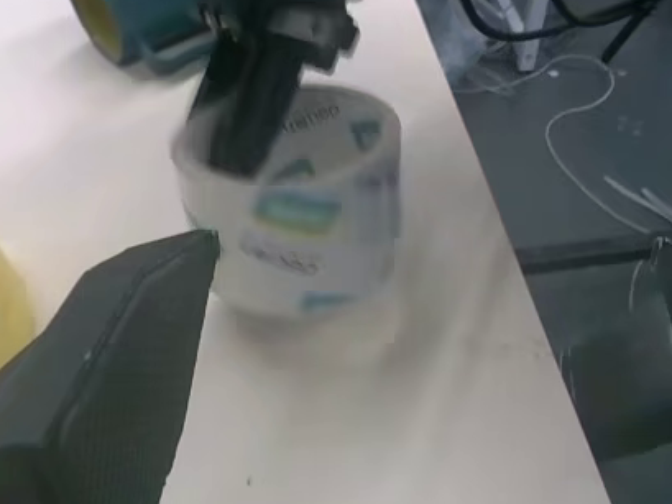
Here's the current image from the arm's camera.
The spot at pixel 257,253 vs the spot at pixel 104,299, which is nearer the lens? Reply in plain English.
The spot at pixel 257,253 and the spot at pixel 104,299 differ in depth, and the closer of them is the spot at pixel 104,299.
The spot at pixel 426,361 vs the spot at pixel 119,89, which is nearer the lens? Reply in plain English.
The spot at pixel 426,361 and the spot at pixel 119,89 differ in depth, and the closer of them is the spot at pixel 426,361.
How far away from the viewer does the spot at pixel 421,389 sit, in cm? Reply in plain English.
In this image, the depth of the spot at pixel 421,389 is roughly 28.2 cm.
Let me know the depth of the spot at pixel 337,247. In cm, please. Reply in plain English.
The distance from the camera to the spot at pixel 337,247 is 25.8 cm.
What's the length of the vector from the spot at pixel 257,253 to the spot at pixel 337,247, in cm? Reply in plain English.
Measured in 3D, the distance from the spot at pixel 257,253 to the spot at pixel 337,247 is 3.1 cm.
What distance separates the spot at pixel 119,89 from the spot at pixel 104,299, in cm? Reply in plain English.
The distance from the spot at pixel 119,89 to the spot at pixel 104,299 is 43.3 cm.
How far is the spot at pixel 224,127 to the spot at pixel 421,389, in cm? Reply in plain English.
The distance separating the spot at pixel 224,127 and the spot at pixel 421,389 is roughly 13.8 cm.
